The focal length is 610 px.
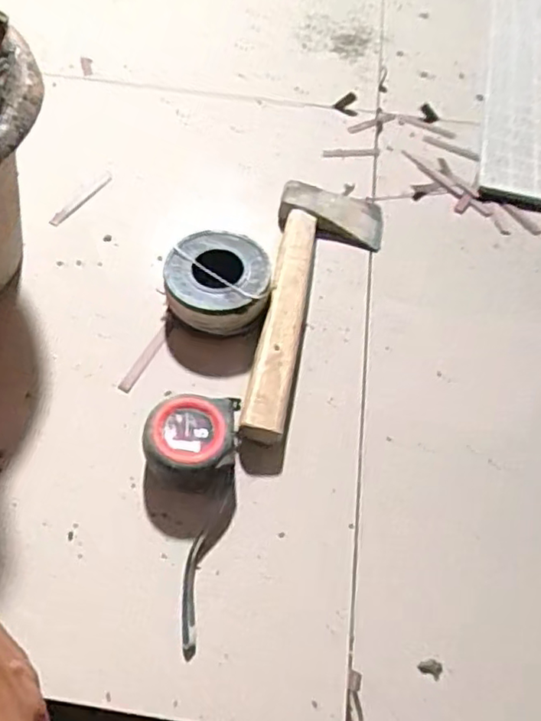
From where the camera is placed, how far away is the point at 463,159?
60.9 cm

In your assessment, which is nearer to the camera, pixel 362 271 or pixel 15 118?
pixel 15 118

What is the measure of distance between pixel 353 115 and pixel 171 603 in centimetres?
50.7

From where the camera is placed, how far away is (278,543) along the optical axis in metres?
0.411

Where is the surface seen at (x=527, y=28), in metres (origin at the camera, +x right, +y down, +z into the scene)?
(0.290, -0.375, 0.700)

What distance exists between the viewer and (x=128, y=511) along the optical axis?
0.411 metres

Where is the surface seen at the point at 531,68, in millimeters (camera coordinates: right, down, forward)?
(280, -314, 666)

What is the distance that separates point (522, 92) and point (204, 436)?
50.5cm

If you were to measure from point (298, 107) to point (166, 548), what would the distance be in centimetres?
46.9

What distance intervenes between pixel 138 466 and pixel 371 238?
0.932 ft

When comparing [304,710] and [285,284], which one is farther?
[285,284]

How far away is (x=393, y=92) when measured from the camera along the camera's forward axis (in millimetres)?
664

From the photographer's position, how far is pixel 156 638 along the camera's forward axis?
371mm

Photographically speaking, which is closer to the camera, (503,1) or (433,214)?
(433,214)

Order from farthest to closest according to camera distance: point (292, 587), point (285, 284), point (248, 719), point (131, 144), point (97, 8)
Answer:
point (97, 8) → point (131, 144) → point (285, 284) → point (292, 587) → point (248, 719)

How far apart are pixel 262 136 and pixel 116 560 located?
458 millimetres

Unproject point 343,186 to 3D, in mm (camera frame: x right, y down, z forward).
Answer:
(69, -163, 576)

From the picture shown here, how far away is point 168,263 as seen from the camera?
0.474 m

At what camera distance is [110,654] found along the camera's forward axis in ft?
1.191

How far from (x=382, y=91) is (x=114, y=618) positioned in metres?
0.571

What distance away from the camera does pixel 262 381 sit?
442 millimetres

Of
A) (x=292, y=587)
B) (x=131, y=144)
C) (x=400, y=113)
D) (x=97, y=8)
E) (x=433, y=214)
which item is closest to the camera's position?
(x=292, y=587)

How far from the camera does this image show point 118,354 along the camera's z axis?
1.580 ft
